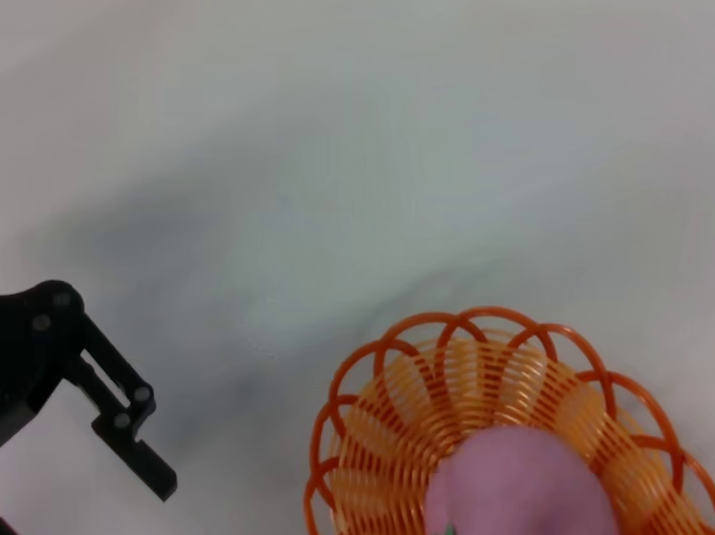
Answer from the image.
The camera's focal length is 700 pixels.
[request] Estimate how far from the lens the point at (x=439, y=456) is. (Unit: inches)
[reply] Roughly 10.6 in from the viewpoint.
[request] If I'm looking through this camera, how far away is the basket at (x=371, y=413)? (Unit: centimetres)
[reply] The camera is 27.0 cm from the basket at (x=371, y=413).
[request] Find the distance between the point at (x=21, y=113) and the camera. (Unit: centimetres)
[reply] The point at (x=21, y=113) sits about 45.3 cm away.
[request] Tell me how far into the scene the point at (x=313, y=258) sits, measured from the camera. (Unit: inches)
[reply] The depth is 13.5 in.
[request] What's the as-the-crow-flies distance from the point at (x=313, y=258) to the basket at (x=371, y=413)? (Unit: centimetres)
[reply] Looks like 9.9 cm.
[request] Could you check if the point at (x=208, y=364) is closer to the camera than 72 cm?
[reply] yes
